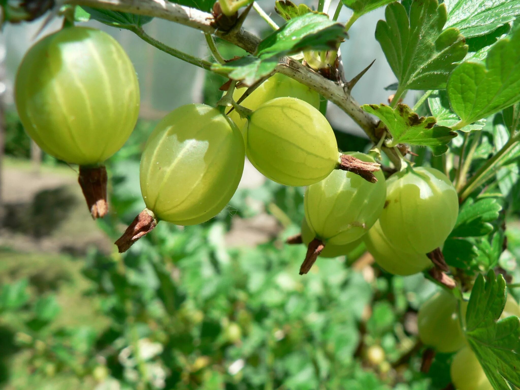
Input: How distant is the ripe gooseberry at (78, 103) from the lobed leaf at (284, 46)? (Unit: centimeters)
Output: 2.9
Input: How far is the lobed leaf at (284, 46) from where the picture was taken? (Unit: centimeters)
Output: 7.6
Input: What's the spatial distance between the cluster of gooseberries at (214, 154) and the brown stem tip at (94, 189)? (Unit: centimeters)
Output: 1.9
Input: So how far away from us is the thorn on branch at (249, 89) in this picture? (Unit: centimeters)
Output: 9.0
